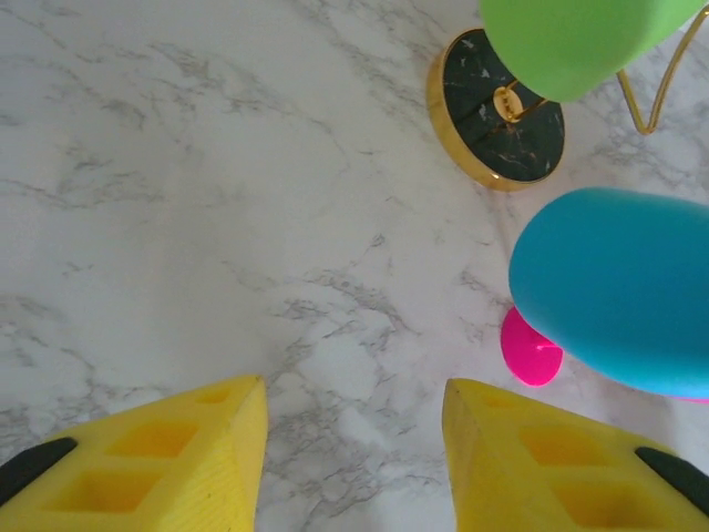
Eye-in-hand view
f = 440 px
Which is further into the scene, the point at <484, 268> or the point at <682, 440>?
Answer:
Probably the point at <682, 440>.
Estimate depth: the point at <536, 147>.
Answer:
Around 15.9 inches.
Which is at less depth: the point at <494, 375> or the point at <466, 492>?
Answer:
Pretty sure it's the point at <466, 492>.
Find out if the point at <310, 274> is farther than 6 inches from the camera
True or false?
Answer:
True
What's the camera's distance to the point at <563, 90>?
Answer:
Its depth is about 8.4 inches.
